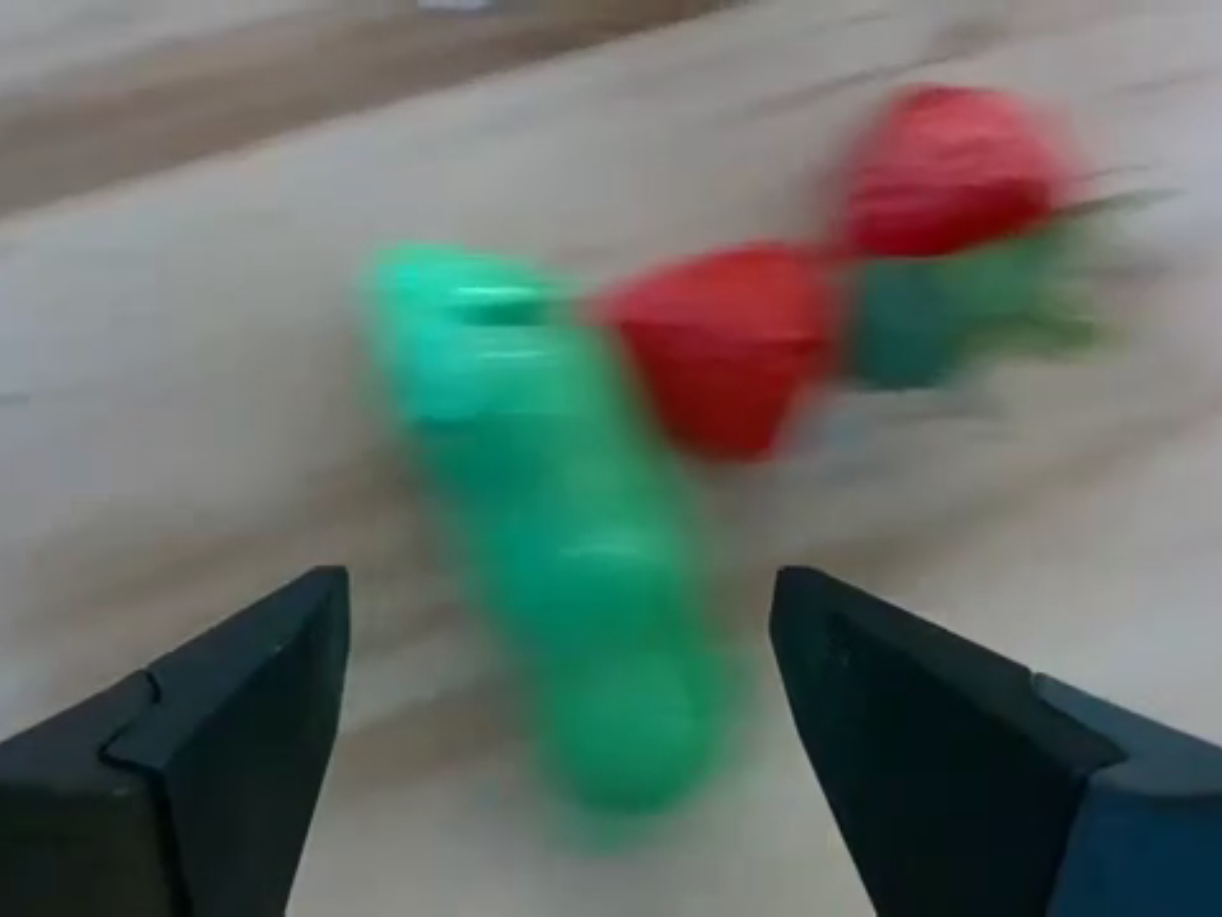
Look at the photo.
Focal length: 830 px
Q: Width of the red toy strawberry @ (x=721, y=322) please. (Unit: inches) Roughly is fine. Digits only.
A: 1
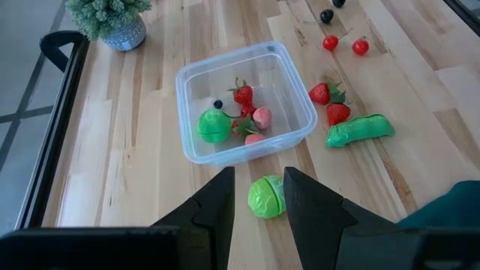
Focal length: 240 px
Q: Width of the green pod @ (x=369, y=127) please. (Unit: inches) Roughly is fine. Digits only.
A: 1
